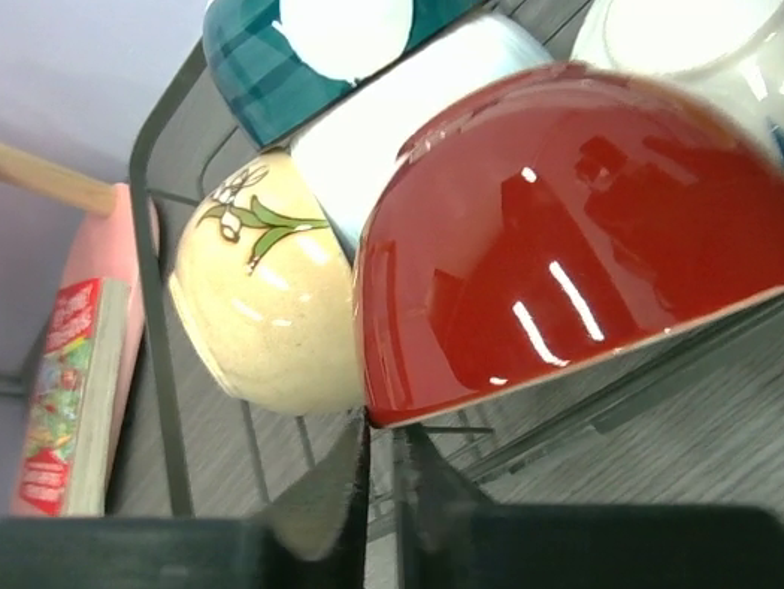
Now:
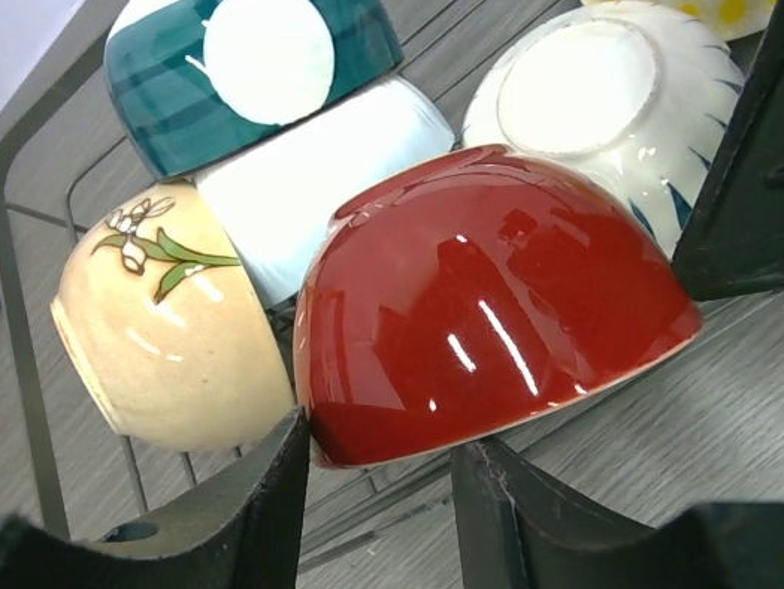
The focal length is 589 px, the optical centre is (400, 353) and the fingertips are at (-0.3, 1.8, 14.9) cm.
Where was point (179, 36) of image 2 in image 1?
out of view
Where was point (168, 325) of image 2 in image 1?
[262, 290]
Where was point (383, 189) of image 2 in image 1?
[448, 115]
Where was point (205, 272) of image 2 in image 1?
[294, 236]
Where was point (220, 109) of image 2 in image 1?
[300, 70]
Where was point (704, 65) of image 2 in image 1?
out of view
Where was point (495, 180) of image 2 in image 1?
[575, 99]
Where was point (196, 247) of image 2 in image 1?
[286, 212]
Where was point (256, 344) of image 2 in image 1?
[344, 306]
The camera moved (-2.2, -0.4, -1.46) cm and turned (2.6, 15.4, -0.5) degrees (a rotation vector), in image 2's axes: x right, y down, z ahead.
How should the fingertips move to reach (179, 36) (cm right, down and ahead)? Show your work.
In image 1: out of view, so can't triangulate
Depth: about 19.6 cm
Right of the camera: about -7.4 cm
Down from the camera: about -10.7 cm
From the fingertips = (right, down, depth) - fingertips = (-7.4, -10.7, 19.6) - (-0.3, 1.8, 14.9) = (-7.1, -12.5, 4.7) cm
Is that point where the fingertips would close? no
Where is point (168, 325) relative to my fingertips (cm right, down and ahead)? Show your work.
In image 1: (262, 290)
Lens distortion: small
Corrected for the turn = (262, 290) rotated by (-2.6, -15.4, 0.5) degrees = (81, 310)
Disparity in x = 81 - 168 = -87 px
Pixels from centre = 81 - 400 = -319 px
Depth = (focal length * move right - pixels from centre * move ahead) / disparity = (589 * (-2.2) - (-319) * (-1.46)) / (-87) = (-1295.8 - 465.74) / (-87) = -1761.54 / (-87) = 20.2 cm
Right of the camera = (x - centre x) * depth / focal length = (168 - 400) * 20.2 / 589 = -8.0 cm
Down from the camera = (y - centre y) * depth / focal length = (325 - 353) * 20.2 / 589 = -1.0 cm
From the fingertips = (right, down, depth) - fingertips = (-8.0, -1.0, 20.2) - (-0.3, 1.8, 14.9) = (-7.7, -2.8, 5.3) cm
Is that point where the fingertips would close? no
